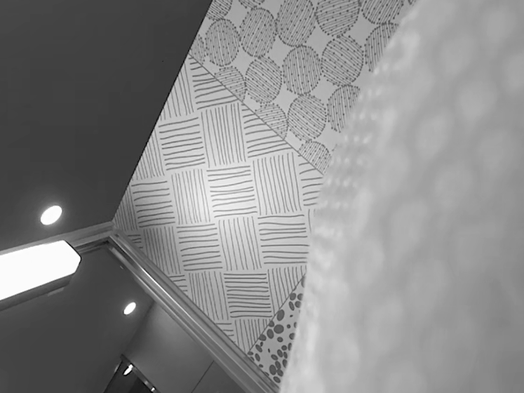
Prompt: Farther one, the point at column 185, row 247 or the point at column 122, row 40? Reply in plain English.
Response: Measured from the camera, the farther of the point at column 185, row 247 and the point at column 122, row 40 is the point at column 122, row 40.

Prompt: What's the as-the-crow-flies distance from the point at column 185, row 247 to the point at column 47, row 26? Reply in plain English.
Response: The actual distance between the point at column 185, row 247 and the point at column 47, row 26 is close to 1.4 m.

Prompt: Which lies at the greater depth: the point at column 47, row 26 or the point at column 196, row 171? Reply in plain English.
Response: Measured from the camera, the farther of the point at column 47, row 26 and the point at column 196, row 171 is the point at column 47, row 26.

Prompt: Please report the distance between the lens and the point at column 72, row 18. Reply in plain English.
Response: The point at column 72, row 18 is at a depth of 2.0 m.

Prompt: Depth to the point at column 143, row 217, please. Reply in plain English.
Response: The scene depth at the point at column 143, row 217 is 0.9 m.

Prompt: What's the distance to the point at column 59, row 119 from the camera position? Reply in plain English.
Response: The point at column 59, row 119 sits 2.2 m from the camera.

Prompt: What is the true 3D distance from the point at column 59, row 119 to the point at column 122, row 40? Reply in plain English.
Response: As the crow flies, the point at column 59, row 119 to the point at column 122, row 40 is 0.4 m.

